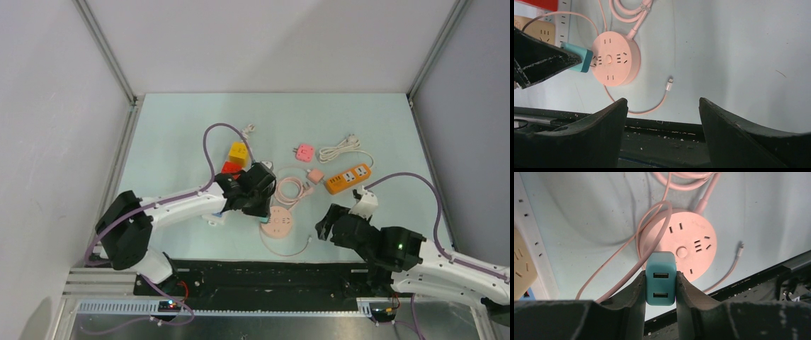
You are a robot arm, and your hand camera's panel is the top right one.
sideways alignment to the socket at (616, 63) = Left by 8.5 cm
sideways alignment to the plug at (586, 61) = Left by 13.0 cm
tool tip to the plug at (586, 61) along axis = 11.0 cm
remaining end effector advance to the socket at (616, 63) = 11.8 cm
